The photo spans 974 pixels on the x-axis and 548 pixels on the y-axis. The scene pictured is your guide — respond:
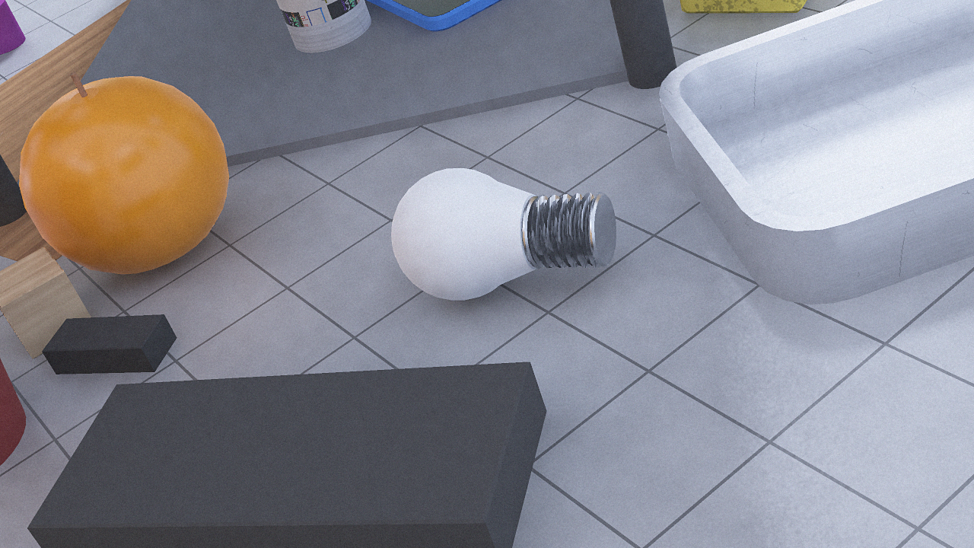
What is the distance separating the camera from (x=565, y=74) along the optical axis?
1.850ft

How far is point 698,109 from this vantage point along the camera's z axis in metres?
0.50

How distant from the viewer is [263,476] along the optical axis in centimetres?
38.1

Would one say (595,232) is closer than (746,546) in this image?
No

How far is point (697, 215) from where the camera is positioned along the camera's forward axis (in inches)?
18.30

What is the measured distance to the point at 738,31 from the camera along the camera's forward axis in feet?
1.85

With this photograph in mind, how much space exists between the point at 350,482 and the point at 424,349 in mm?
86

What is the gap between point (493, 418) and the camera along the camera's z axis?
37.4 cm

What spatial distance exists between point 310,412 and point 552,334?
88 mm

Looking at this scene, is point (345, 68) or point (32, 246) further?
point (345, 68)

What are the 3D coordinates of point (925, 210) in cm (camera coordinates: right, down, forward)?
(13.5, -2.0, 39.4)

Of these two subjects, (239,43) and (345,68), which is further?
(239,43)

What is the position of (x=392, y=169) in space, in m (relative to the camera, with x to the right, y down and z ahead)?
(-0.041, -0.045, 0.552)

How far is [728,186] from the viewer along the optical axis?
0.42 meters

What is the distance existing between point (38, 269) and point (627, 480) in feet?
0.87

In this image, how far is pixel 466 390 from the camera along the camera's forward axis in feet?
1.27

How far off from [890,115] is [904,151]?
0.03 meters

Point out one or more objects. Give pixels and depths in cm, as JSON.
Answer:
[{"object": "block", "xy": [38, 299], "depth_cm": 50.1}]
